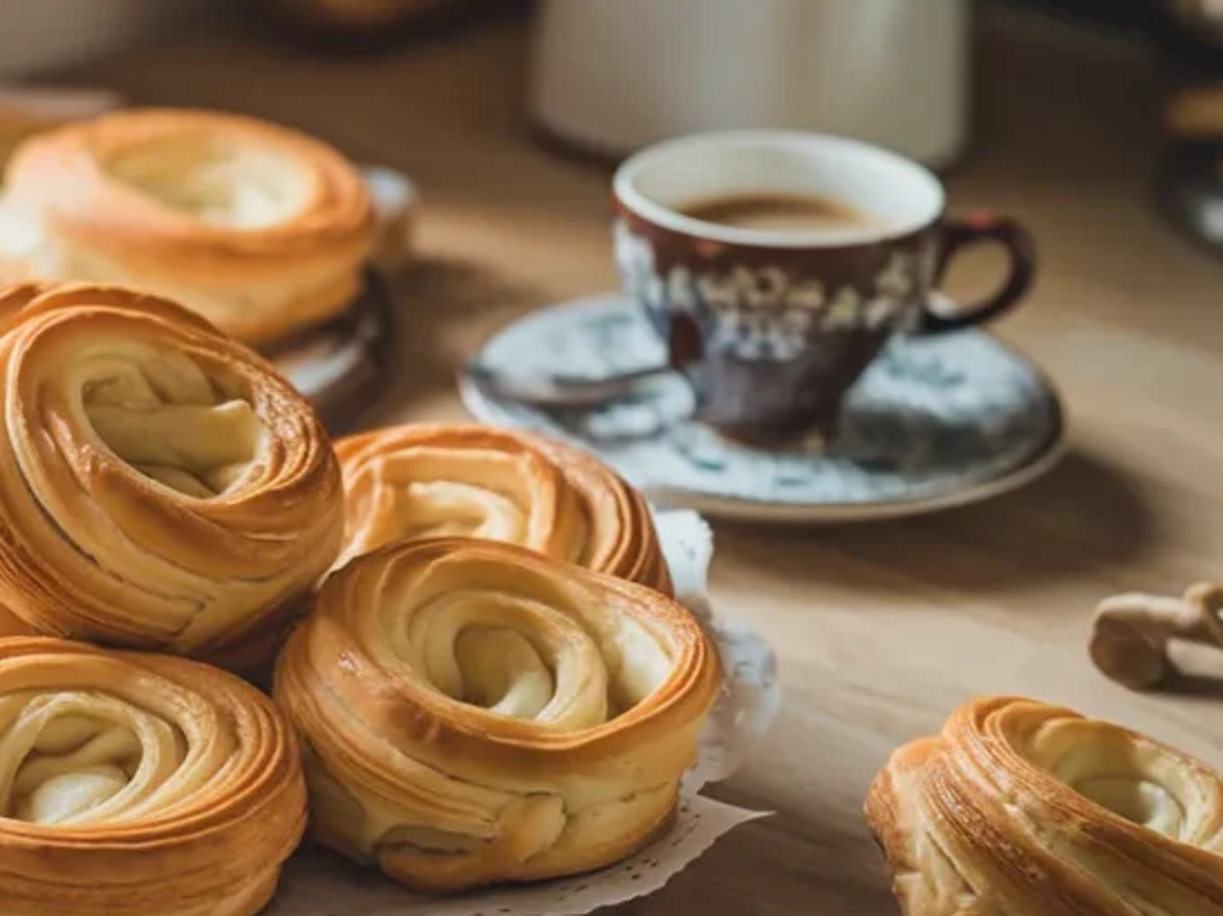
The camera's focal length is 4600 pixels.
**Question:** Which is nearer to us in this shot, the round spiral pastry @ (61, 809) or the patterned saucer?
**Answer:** The round spiral pastry

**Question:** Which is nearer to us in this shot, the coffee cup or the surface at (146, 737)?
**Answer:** The surface at (146, 737)

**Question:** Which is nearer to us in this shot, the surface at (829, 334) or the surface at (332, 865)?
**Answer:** The surface at (332, 865)

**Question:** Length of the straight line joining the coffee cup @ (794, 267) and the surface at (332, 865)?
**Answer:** Around 26.5 centimeters

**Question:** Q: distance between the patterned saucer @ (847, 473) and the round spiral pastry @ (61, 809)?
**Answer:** Around 32.2 centimeters

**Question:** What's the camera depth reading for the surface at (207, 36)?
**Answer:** Around 155.1 centimeters

